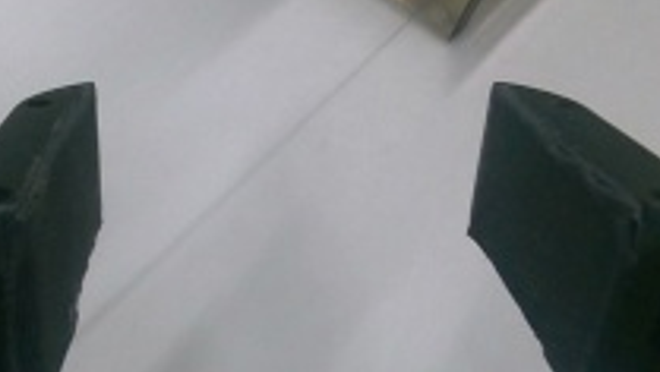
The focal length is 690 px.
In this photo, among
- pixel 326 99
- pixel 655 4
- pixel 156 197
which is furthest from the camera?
pixel 655 4

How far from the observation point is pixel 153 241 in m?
0.160

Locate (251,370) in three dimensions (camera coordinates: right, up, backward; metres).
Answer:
(-0.018, -0.041, -0.149)

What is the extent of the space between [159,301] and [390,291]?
54 millimetres

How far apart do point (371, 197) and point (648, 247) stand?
9.8cm

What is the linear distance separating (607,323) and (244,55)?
131 millimetres

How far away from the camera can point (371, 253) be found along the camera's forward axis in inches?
6.63

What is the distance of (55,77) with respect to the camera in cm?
17.8

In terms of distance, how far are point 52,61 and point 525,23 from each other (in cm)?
13.8

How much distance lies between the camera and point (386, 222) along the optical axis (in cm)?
17.3

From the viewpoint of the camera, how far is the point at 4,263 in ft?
0.242

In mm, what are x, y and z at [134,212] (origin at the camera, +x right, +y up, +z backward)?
(-48, -7, -163)

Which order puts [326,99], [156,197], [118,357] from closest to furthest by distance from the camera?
[118,357]
[156,197]
[326,99]

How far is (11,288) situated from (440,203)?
0.399 ft

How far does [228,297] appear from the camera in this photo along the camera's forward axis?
0.156m

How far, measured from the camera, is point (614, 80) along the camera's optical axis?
0.679 feet

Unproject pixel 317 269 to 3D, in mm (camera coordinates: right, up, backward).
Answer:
(-4, -20, -164)

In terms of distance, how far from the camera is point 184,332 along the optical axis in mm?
151

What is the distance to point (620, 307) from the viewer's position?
0.085m

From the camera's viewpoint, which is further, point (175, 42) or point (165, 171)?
point (175, 42)

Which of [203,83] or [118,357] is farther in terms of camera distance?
[203,83]

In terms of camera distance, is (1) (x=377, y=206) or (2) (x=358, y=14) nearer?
(1) (x=377, y=206)
